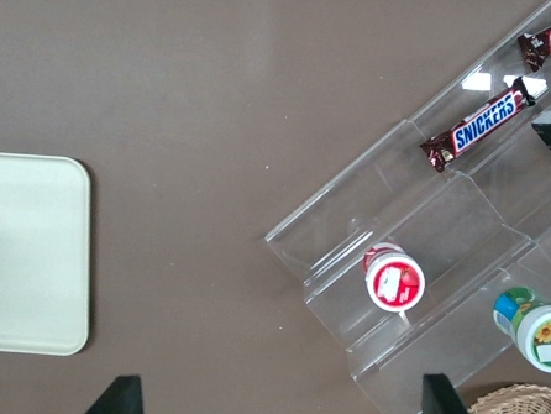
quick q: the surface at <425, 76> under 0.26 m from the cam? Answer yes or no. No
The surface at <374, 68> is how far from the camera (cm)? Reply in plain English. The surface at <374, 68> is at a depth of 57.5 cm.
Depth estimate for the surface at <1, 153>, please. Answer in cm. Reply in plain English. The surface at <1, 153> appears at a camera distance of 63.9 cm.
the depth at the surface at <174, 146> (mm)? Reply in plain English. Looking through the camera, the surface at <174, 146> is about 611 mm away.
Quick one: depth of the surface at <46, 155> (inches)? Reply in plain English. The z-distance from the camera to the surface at <46, 155> is 24.9 in.
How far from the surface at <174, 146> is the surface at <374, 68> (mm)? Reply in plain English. distance from the surface at <374, 68> to the surface at <174, 146> is roughly 259 mm
